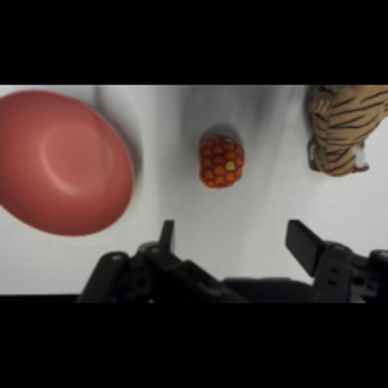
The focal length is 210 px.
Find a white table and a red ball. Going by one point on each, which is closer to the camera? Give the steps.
White table: pixel (260, 199), depth ≈ 32.4 cm
Red ball: pixel (222, 162), depth ≈ 25.1 cm
Comparison: 25.1 < 32.4
Closer: red ball
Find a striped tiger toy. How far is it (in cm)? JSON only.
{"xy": [345, 128], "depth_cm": 22.4}
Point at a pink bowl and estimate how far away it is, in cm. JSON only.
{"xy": [63, 163], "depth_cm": 29.1}
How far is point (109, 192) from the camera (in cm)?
30.5
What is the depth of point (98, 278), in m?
0.088
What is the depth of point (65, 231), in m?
0.277
